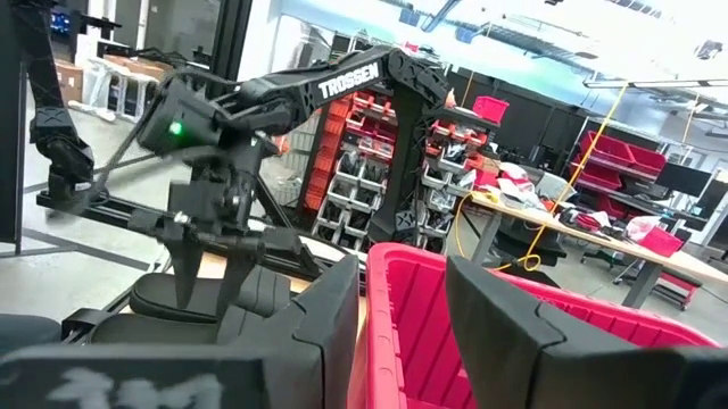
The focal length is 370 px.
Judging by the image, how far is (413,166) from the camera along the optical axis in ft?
2.02

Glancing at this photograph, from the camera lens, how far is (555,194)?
109.46 inches

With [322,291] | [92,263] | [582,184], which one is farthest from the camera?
[582,184]

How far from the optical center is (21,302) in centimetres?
145.9

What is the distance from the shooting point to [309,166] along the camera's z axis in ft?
8.49

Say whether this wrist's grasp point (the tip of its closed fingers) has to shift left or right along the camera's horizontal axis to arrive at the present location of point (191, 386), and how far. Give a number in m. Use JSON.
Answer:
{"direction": "left", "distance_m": 0.028}

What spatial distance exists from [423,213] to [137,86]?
10.995 feet

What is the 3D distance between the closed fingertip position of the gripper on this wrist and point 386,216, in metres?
0.54

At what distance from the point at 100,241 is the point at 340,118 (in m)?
1.54

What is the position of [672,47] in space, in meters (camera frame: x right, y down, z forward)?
(3.491, -1.812, 4.151)

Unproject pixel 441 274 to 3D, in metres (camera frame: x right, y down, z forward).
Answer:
(0.085, 0.076, 0.411)

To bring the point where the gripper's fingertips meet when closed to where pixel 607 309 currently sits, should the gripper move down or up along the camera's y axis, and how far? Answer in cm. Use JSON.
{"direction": "down", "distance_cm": 10.4}

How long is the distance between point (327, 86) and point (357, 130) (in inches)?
72.86

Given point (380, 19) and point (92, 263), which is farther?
point (380, 19)

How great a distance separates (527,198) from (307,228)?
1.48 metres

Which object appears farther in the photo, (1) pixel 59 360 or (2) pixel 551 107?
(2) pixel 551 107

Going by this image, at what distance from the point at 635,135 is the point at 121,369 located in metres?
5.87

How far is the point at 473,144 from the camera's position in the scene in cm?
215.5

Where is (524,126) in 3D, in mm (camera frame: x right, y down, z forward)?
(1954, -979, 4509)

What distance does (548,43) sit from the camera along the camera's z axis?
4.47 metres

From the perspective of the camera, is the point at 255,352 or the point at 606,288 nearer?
the point at 255,352

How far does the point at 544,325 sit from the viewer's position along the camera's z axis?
0.06m

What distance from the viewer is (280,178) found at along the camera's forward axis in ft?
10.40

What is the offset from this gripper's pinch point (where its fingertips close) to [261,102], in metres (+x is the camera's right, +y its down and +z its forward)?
(-0.128, -0.135, 0.304)

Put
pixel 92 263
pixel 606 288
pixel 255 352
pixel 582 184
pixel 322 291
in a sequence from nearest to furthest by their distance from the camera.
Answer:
pixel 255 352 → pixel 322 291 → pixel 92 263 → pixel 606 288 → pixel 582 184

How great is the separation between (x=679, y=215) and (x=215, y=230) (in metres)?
5.16

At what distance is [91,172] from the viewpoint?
0.66 metres
